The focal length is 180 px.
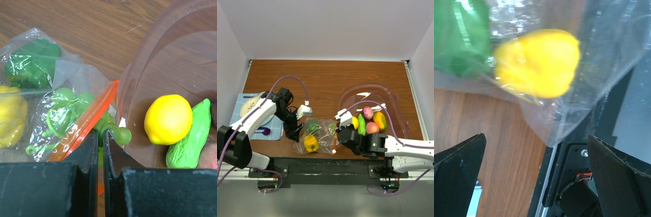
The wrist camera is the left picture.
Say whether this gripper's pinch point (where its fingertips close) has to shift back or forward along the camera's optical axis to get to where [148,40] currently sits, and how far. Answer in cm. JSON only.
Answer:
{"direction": "forward", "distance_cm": 8.1}

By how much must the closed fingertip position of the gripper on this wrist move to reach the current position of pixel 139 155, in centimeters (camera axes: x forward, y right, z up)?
(15.3, 5.8, -5.9)

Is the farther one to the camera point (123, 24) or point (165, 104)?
point (123, 24)

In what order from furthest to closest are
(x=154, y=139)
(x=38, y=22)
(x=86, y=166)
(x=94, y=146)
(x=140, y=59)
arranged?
1. (x=38, y=22)
2. (x=154, y=139)
3. (x=140, y=59)
4. (x=94, y=146)
5. (x=86, y=166)

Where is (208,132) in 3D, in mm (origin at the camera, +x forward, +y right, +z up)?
(286, 159, -38)

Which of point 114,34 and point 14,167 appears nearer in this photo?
point 14,167

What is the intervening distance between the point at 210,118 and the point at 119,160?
267 mm

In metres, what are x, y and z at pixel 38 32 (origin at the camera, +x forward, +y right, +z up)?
(0.328, -0.131, 0.142)

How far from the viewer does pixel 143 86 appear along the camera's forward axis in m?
0.331

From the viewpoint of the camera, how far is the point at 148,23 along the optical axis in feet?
1.186

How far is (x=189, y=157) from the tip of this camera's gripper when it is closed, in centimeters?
17.9

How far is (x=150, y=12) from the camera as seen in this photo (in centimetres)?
36.8

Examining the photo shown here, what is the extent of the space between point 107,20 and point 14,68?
21.2cm

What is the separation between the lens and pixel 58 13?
0.347 meters

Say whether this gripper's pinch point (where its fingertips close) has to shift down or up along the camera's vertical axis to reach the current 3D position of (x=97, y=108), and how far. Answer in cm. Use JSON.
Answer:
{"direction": "up", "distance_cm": 2.0}

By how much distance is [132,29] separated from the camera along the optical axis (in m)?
0.354

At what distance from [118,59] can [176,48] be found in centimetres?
12.0

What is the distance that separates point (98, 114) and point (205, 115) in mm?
222

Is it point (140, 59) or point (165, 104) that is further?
point (165, 104)

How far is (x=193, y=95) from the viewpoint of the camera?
335mm

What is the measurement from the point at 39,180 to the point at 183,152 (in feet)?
0.890

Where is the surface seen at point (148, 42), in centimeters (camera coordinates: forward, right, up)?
(23.0, 5.0, 8.5)

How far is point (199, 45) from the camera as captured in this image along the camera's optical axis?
36.0 cm

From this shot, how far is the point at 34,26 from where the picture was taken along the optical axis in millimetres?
337

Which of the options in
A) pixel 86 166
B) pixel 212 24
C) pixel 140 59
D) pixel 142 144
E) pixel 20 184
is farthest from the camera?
pixel 212 24

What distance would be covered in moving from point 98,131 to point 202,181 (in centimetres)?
10.6

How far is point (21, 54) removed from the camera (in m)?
0.238
